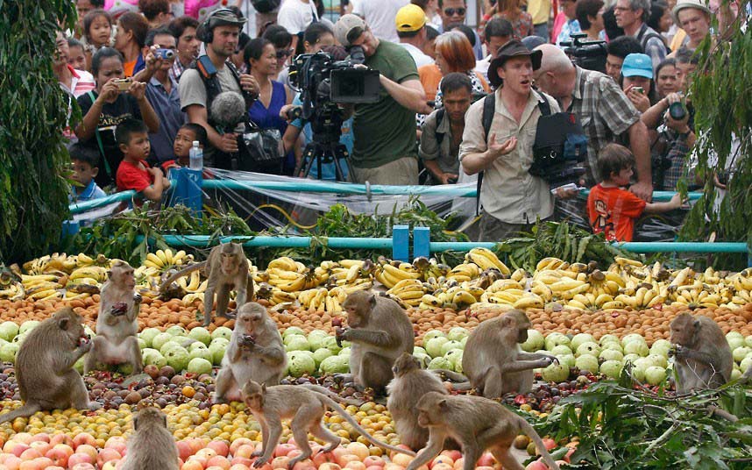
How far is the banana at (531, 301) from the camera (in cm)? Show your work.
Edge pixels: (514, 303), (543, 301)
Real span: about 24.4 cm
Apparent span = sqrt((543 - 514)^2 + (303 - 301)^2) = 29 px
Focal length: about 1240 px
Distance = focal length * real span / apparent span = 1240 * 24.4 / 29 = 1043.3 cm
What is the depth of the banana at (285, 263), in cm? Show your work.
Edge pixels: (268, 264), (298, 268)
Real span: about 28.0 cm
Apparent span = sqrt((298 - 268)^2 + (268 - 264)^2) = 30 px
Distance = focal length * real span / apparent span = 1240 * 28.0 / 30 = 1157.3 cm
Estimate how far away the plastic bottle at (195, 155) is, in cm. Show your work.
Edge pixels: (196, 140), (196, 170)
Real span: about 30.3 cm
Apparent span = 170 - 140 = 30 px
Distance = focal length * real span / apparent span = 1240 * 30.3 / 30 = 1252.4 cm
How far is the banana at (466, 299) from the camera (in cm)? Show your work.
Edge pixels: (451, 300), (476, 298)
Real span: about 21.2 cm
Apparent span = sqrt((476 - 451)^2 + (300 - 298)^2) = 25 px
Distance = focal length * real span / apparent span = 1240 * 21.2 / 25 = 1051.5 cm
